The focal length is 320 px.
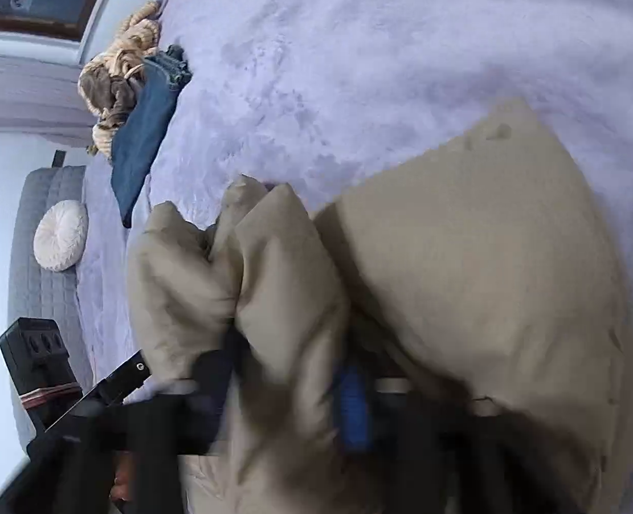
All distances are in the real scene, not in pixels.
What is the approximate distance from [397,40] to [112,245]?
0.92 metres

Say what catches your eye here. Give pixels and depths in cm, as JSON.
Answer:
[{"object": "round white cushion", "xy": [60, 236], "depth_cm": 111.2}]

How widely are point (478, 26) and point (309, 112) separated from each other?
6.83 inches

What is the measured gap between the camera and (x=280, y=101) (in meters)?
0.30

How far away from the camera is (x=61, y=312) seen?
1134 mm

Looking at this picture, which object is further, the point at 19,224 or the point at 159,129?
the point at 19,224

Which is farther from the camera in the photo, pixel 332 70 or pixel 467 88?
pixel 332 70

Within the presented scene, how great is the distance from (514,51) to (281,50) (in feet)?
0.84

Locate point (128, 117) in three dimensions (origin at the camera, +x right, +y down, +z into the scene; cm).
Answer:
(-52.3, -39.3, 70.2)

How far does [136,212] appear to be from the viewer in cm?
66.8

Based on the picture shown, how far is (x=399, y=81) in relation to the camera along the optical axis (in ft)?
0.67

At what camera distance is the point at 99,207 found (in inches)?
37.08

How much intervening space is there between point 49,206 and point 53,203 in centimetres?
3.4

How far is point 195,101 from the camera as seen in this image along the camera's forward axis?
471 millimetres

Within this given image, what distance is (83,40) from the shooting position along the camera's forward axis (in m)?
1.17

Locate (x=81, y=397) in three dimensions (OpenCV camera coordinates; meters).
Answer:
(-0.163, 0.103, 0.159)

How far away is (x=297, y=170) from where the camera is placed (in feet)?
0.94

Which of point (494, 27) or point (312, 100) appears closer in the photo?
point (494, 27)
